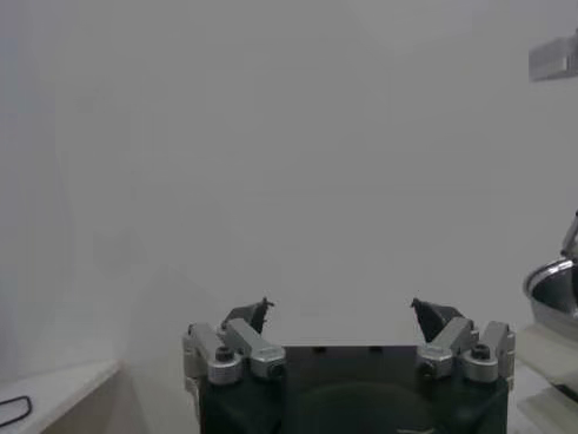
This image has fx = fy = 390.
Input: Taking point (x=558, y=355) as the closer one, how much farther is point (x=250, y=248)? (Unit: m) Reply in plain English.
Output: Around 0.381 metres, I think.
Input: Need depth of point (x=148, y=382) from the camera. (Unit: m) Reply in plain English.
Output: Maybe 0.698 metres.
Input: the camera and point (x=552, y=277) less than 0.2 metres apart? Answer yes or no.
Output: no
Input: Is it more than 1 metre from the camera to point (x=479, y=100)? Answer yes or no.
Output: no
Input: depth from camera for point (x=140, y=51)
(Unit: m) Reply in plain English.
Output: Estimated at 0.635 metres.
Input: Give an estimate of the distance between point (x=140, y=51) and point (x=148, y=382). (Unit: m) Reply in plain English.
Output: I get 0.557 metres.
Input: what is distance of point (x=509, y=267) to the camera
(Unit: m) Reply in plain English.
Output: It's 0.611 metres away.
Input: Straight-line distance, point (x=250, y=248) to point (x=509, y=267)? (Unit: m) Reply in plain English.
Output: Roughly 0.431 metres in a straight line.
